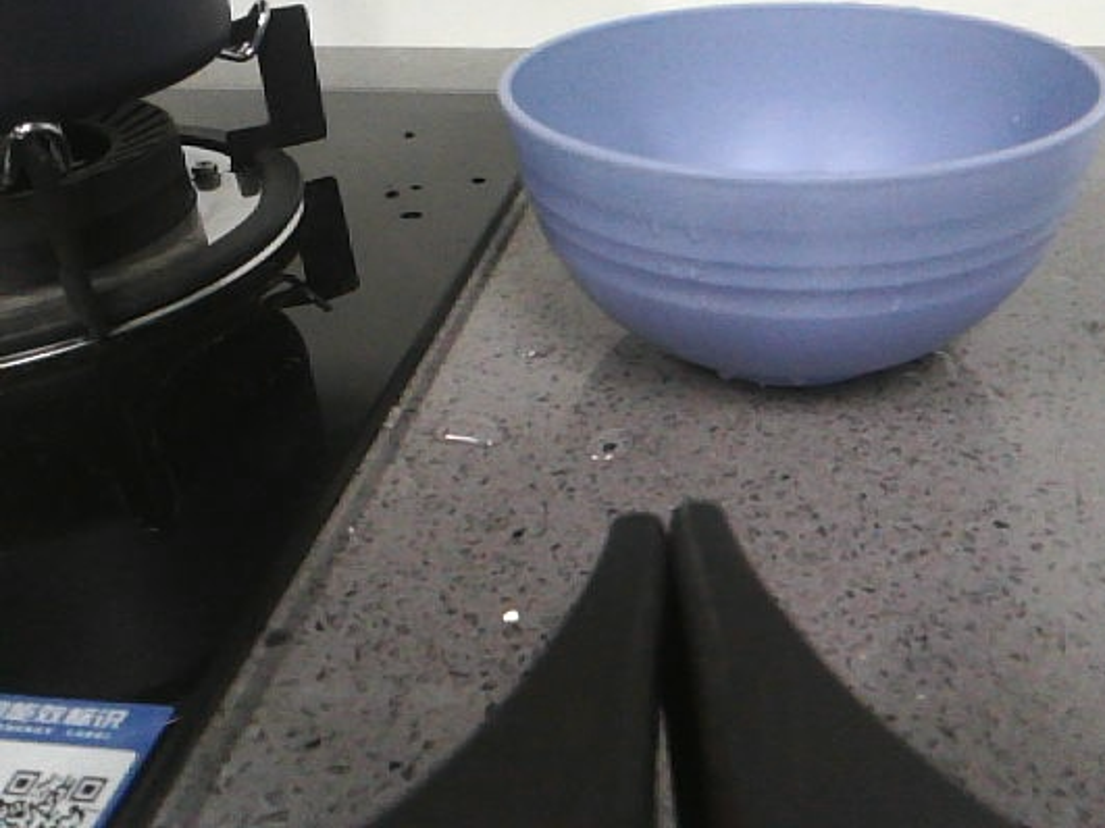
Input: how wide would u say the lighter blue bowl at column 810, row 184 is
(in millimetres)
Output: 120
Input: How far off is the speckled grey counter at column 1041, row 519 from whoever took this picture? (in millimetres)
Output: 218
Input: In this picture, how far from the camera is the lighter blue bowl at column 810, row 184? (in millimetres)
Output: 188
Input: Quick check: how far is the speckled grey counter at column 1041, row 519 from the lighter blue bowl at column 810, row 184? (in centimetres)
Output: 9.1
